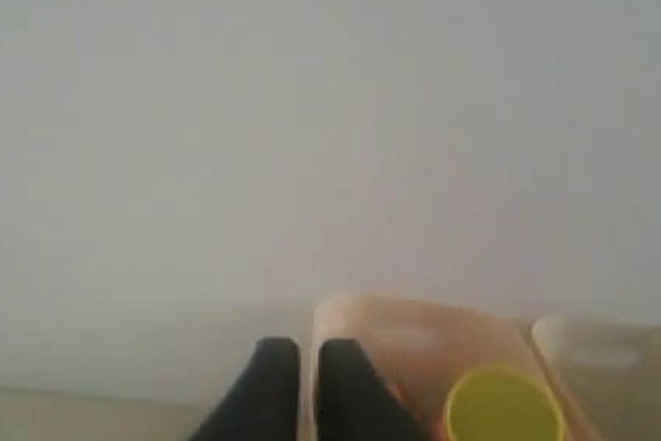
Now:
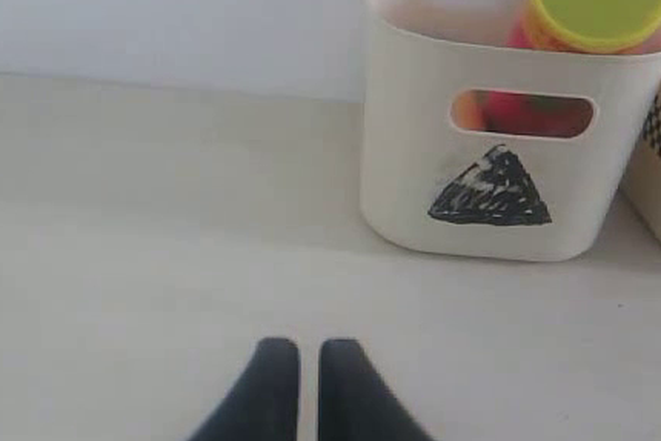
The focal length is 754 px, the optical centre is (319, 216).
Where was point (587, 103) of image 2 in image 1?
out of view
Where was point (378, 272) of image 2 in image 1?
out of view
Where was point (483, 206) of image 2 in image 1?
out of view
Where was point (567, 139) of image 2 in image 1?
out of view
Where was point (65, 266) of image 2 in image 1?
out of view
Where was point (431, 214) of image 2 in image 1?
out of view
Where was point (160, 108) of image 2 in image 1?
[125, 432]
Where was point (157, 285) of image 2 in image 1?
out of view
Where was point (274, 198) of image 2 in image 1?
out of view
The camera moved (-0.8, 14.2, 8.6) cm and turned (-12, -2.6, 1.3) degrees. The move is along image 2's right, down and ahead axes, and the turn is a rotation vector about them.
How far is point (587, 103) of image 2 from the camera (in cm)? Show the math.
In image 1: out of view, so can't triangulate
Estimated depth ≈ 41.6 cm
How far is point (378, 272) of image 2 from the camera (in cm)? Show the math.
In image 1: out of view, so can't triangulate
Estimated depth ≈ 45.5 cm
